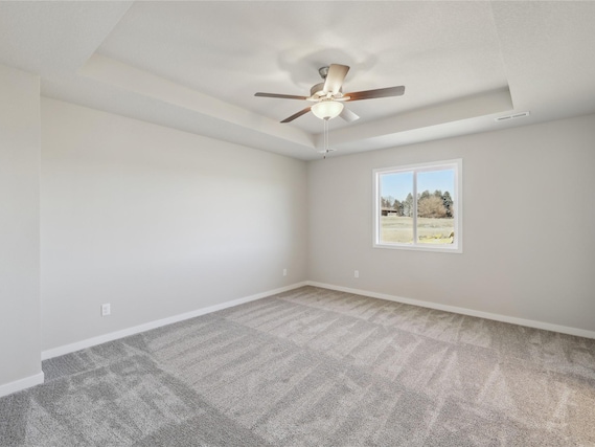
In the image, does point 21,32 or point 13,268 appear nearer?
point 21,32

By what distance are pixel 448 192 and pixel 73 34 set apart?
4510 millimetres

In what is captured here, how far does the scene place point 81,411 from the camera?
198 cm

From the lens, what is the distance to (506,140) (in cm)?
376

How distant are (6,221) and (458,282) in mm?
5003

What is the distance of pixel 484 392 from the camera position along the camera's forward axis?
7.46ft

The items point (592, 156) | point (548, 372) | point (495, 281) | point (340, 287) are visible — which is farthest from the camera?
point (340, 287)

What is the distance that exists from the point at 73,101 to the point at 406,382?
401 centimetres

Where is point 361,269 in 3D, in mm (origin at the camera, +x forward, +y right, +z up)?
(5118, 1116, -808)

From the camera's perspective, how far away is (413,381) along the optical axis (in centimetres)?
241

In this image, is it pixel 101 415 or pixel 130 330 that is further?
pixel 130 330

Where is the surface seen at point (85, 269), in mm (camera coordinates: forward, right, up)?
(2989, -2226, -481)

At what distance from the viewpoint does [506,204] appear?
378cm

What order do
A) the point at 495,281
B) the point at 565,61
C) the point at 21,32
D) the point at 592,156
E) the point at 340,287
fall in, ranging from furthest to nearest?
the point at 340,287
the point at 495,281
the point at 592,156
the point at 565,61
the point at 21,32

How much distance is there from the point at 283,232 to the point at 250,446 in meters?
3.81

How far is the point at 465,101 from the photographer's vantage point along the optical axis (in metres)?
3.34

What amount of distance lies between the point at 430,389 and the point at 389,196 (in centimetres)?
322

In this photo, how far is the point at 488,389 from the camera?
230 centimetres

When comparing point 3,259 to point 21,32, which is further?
point 3,259

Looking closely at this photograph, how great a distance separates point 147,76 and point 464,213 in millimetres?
4177

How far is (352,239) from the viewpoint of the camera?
205 inches

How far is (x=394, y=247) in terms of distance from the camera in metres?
4.75

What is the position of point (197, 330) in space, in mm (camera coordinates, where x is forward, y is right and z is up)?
(3433, -1201, -1272)
